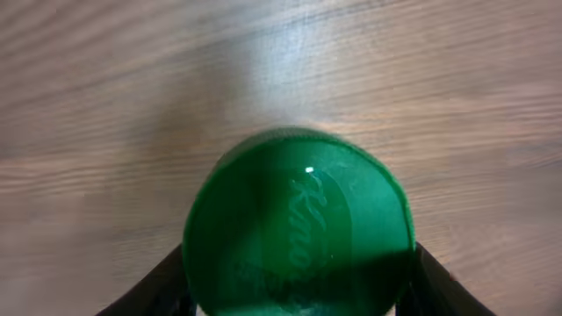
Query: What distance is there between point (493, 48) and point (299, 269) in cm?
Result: 28.1cm or so.
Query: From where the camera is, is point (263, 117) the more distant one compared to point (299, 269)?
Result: yep
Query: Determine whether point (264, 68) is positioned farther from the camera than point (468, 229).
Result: nope
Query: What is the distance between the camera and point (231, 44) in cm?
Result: Roughly 22.0cm.
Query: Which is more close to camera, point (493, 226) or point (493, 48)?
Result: Point (493, 48) is nearer.
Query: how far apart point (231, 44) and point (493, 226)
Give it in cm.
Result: That's roughly 31.6cm.
